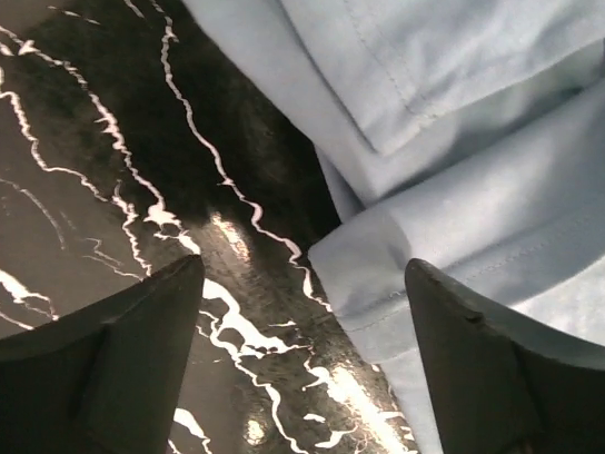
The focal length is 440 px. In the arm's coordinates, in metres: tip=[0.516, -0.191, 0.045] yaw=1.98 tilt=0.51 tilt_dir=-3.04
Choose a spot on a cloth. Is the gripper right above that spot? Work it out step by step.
Cloth: at (472, 87)
Where the gripper would land: (293, 233)
Offset right in the image ≈ 0.055 m
Offset up in the image ≈ 0.059 m
Image right, in the arm's axes = (cos(yaw), sin(yaw)) = (cos(1.98), sin(1.98)) = (-0.398, 0.917)
Image up, in the arm's axes = (-sin(yaw), cos(yaw)) = (-0.917, -0.398)
Move = offset right × image right + offset up × image up = 0.055 × (-0.398, 0.917) + 0.059 × (-0.917, -0.398) = (-0.076, 0.027) m
Goal = tip + move = (0.516, -0.191) + (-0.076, 0.027) = (0.440, -0.164) m
Length of the move = √((-0.076)² + 0.027²) = 0.081 m
Lined up (within 0.02 m)? 0.081 ≥ 0.02, so no
